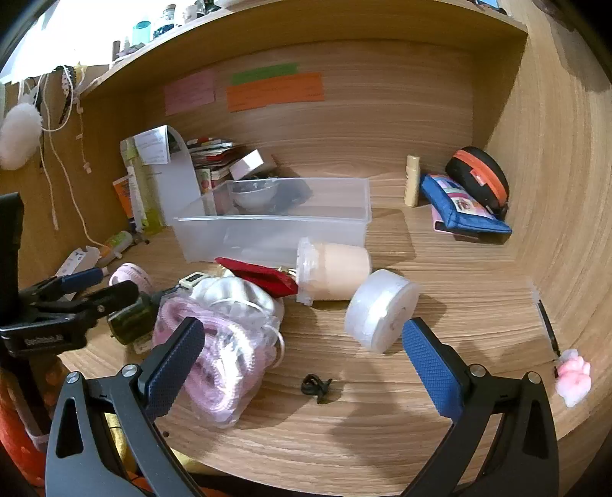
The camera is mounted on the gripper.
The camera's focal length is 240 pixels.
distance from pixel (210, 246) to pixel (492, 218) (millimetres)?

418 mm

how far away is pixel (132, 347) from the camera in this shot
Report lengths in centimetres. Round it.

20 cm

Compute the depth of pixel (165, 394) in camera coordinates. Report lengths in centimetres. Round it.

6 cm

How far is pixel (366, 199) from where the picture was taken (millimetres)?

280 mm

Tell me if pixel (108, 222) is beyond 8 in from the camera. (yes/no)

yes

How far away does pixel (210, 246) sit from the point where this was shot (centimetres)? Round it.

30 cm

